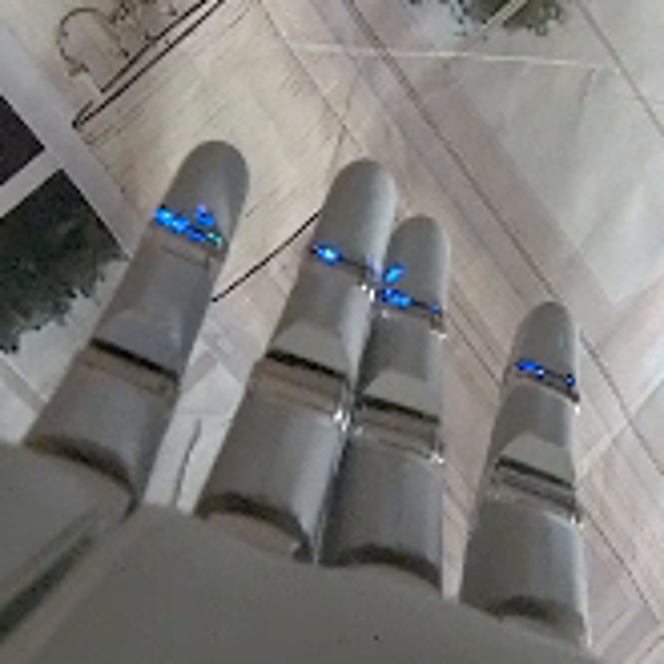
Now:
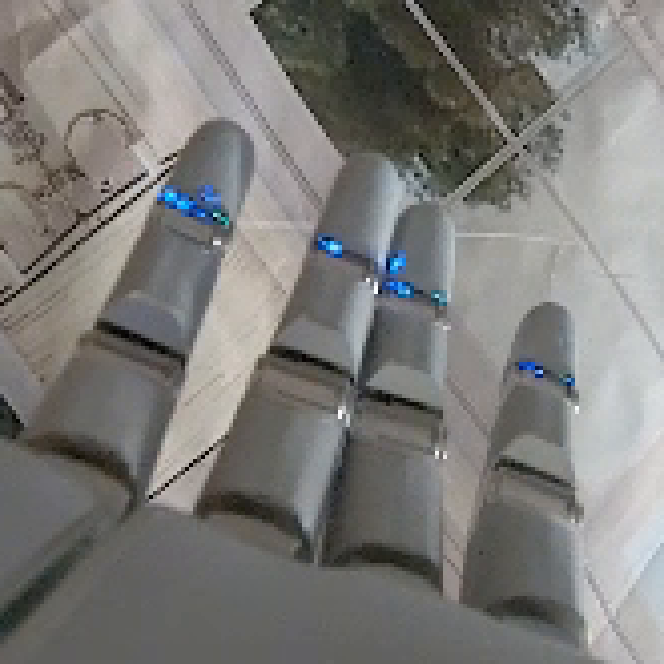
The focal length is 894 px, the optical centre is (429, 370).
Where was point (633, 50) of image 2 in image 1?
out of view
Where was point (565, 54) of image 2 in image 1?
out of view
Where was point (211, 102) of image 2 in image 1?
out of view
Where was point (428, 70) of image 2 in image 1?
out of view
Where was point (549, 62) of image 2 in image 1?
out of view
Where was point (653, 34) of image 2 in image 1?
out of view
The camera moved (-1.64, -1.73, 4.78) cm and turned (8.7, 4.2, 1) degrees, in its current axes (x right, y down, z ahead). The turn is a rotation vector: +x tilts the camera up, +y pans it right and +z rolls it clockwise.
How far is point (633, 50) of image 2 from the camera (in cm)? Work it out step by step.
Match in image 1: out of view, so can't triangulate
Depth ≈ 47.8 cm
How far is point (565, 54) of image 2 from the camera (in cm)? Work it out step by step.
Match in image 1: out of view, so can't triangulate
Depth ≈ 47.1 cm
